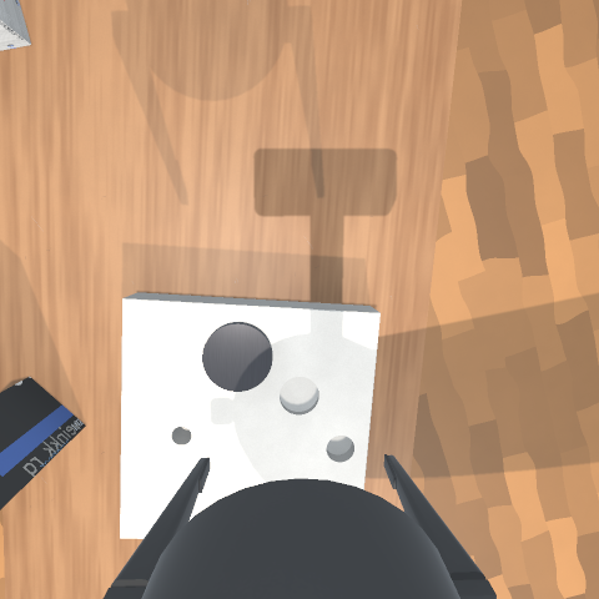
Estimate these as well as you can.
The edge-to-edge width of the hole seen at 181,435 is 1.2 centimetres.
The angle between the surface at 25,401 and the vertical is 0°.
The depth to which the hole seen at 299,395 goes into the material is 0.5 centimetres.
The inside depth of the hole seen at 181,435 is 2.0 centimetres.
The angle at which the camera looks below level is 81°.
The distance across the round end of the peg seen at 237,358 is 4.0 centimetres.
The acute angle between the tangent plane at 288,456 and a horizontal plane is 0°.
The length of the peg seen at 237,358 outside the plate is 0.7 centimetres.
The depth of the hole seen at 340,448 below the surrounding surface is 0.9 centimetres.
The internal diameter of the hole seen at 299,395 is 2.4 centimetres.
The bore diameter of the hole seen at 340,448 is 1.8 centimetres.
